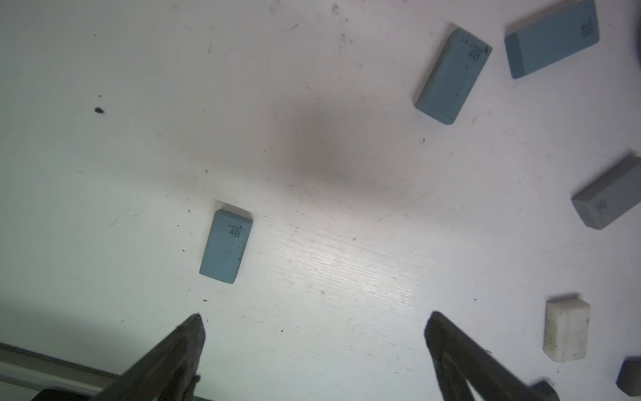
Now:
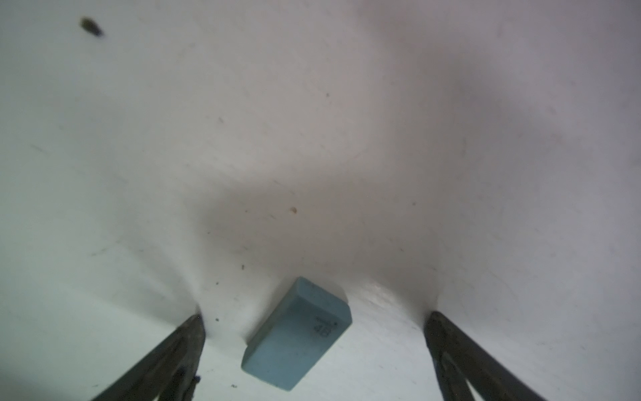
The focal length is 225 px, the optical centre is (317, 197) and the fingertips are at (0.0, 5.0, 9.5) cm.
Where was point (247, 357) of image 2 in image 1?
[201, 265]
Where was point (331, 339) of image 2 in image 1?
[241, 237]
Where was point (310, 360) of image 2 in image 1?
[235, 255]
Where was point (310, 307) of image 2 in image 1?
[224, 219]
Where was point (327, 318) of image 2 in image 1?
[234, 224]
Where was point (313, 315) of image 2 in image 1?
[227, 223]
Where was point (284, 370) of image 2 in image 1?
[223, 267]
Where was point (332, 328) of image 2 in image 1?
[240, 230]
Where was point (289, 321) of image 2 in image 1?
[216, 231]
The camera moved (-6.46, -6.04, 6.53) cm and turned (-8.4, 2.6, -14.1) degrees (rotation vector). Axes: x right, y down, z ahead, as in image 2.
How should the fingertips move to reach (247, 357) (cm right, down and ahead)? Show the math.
Same point in image 1: (201, 265)
Lens distortion: small
Corrected for the turn = (201, 265) rotated by (8.4, -2.6, 14.1) degrees = (182, 201)
Disparity in y = 201 − 357 = -156 px
Pixels from centre = 201 − 197 = 4 px
Depth = (focal length × move down − pixels from centre × move ahead) / disparity = (225 × (-6.04) − 4 × 6.53) / (-156) = (-1359 − 26.12) / (-156) = -1385.12 / (-156) = 8.9 cm
Right of the camera ≈ -2.8 cm
Down from the camera ≈ 5.9 cm
Offset = (right, down, depth) − fingertips = (-2.8, 5.9, 8.9) − (0.0, 5.0, 9.5) = (-2.8, 0.9, -0.6) cm
Would the fingertips close on that exact spot? maybe
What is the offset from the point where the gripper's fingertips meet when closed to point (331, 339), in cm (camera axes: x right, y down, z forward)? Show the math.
Same point in image 1: (241, 237)
Lens distortion: small
Corrected for the turn = (241, 237) rotated by (8.4, -2.6, 14.1) degrees = (227, 183)
Disparity in y = 183 − 339 = -156 px
Pixels from centre = 183 − 197 = -14 px
Depth = (focal length × move down − pixels from centre × move ahead) / disparity = (225 × (-6.04) − (-14) × 6.53) / (-156) = (-1359 − (-91.42)) / (-156) = -1267.58 / (-156) = 8.1 cm
Right of the camera ≈ 0.5 cm
Down from the camera ≈ 4.8 cm
Offset = (right, down, depth) − fingertips = (0.5, 4.8, 8.1) − (0.0, 5.0, 9.5) = (0.5, -0.2, -1.4) cm
Would the fingertips close on that exact spot? yes
